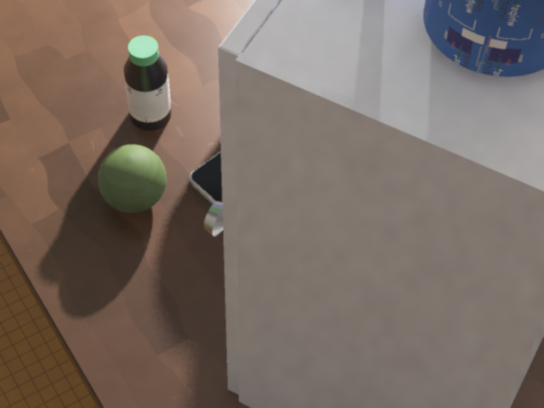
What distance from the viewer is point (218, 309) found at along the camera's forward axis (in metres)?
1.105

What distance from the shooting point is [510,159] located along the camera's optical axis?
0.623m

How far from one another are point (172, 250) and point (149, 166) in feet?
0.294

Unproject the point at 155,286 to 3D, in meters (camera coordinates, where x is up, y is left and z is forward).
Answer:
(-0.082, 0.116, 1.118)

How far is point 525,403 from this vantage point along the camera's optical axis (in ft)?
3.460

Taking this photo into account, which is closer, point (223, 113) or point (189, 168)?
point (223, 113)

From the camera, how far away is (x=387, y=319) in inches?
31.42

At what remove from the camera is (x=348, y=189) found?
0.700 m

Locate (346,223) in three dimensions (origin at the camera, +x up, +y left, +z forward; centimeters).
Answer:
(-1.2, -4.8, 73.1)

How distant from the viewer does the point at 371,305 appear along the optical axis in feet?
2.606

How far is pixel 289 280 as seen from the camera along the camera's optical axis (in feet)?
2.714

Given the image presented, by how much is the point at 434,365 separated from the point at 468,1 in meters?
0.303

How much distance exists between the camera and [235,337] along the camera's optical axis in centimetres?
95.9

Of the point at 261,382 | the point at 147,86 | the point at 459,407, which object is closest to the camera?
the point at 459,407

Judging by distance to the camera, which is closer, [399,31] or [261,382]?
[399,31]

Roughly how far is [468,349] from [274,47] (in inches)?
10.16

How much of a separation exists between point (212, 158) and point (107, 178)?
0.129 meters

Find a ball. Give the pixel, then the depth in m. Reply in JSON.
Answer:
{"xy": [132, 178], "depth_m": 1.115}
